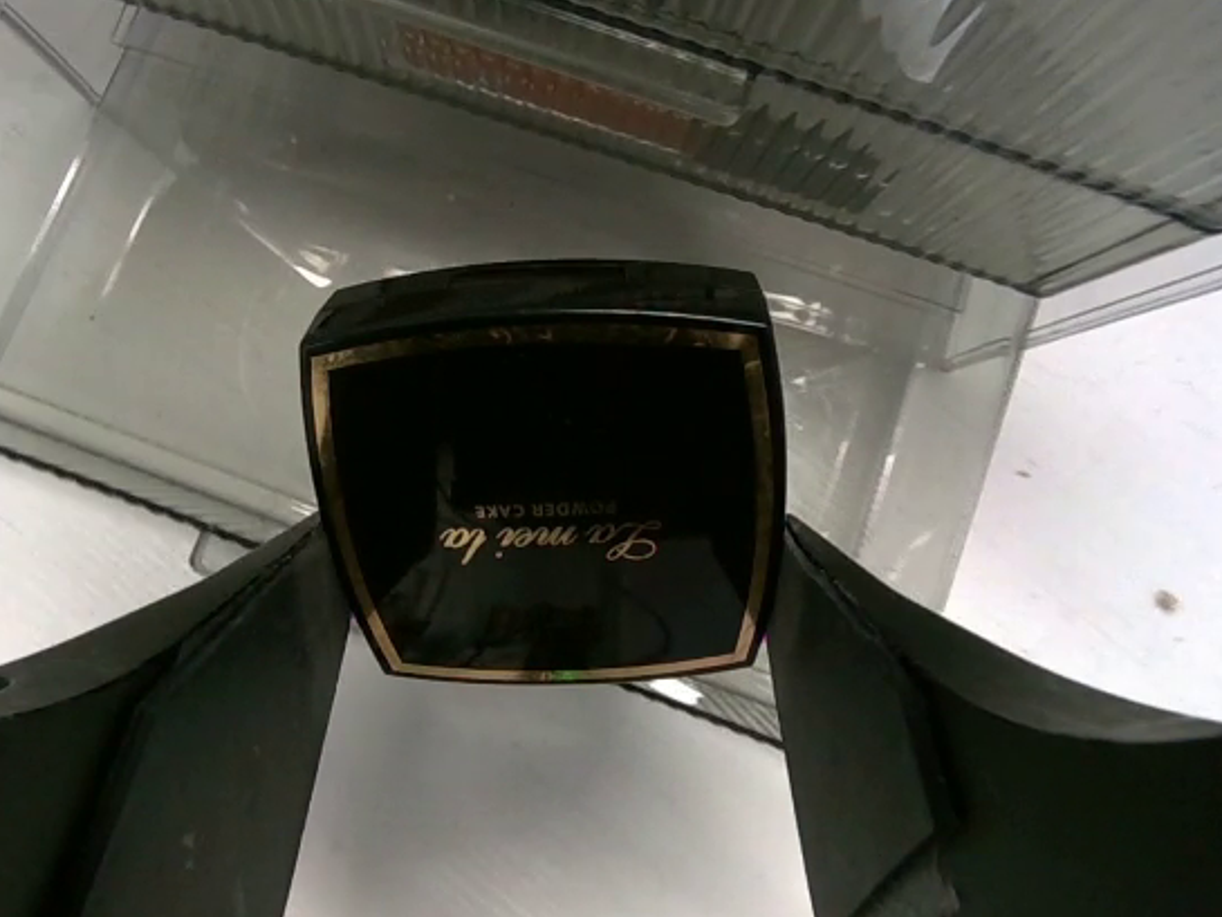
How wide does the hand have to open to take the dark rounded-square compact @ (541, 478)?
Roughly 6.8 centimetres
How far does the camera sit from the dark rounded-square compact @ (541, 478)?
Roughly 12.5 centimetres
